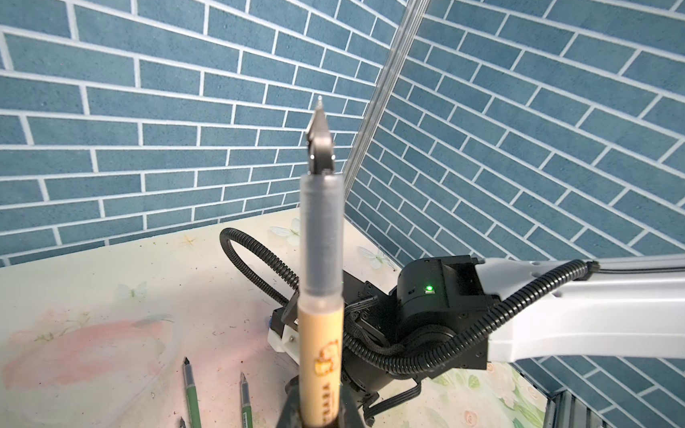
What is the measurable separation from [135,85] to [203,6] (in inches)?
5.48

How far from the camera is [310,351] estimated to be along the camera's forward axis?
67mm

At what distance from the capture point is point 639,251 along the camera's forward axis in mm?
520

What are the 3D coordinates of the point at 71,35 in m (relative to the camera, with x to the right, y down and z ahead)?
(-0.309, -0.190, 0.297)

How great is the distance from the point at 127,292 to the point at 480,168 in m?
0.731

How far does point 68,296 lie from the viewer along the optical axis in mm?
348

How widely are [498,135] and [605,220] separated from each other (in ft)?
0.784

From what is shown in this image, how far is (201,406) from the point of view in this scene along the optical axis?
0.313 metres

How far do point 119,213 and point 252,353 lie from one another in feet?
1.047

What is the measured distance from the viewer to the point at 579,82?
0.541 metres

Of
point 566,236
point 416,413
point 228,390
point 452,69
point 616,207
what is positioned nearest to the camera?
point 228,390

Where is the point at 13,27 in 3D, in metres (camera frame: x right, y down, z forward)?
(-0.335, -0.179, 0.262)

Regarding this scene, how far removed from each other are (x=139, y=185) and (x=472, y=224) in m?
0.703

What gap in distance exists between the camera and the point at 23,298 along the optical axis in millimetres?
322

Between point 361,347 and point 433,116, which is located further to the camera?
point 433,116

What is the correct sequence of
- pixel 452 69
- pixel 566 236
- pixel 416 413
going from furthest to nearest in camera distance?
pixel 452 69, pixel 566 236, pixel 416 413

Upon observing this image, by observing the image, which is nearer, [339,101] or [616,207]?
[616,207]

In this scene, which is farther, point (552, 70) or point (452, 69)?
point (452, 69)

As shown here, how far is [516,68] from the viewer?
0.595 m

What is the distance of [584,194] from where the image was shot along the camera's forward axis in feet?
1.821

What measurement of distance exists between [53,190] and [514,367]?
94.6 centimetres

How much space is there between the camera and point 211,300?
436mm

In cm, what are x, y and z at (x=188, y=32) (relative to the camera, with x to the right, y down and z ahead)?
(-21.8, -23.7, 38.1)
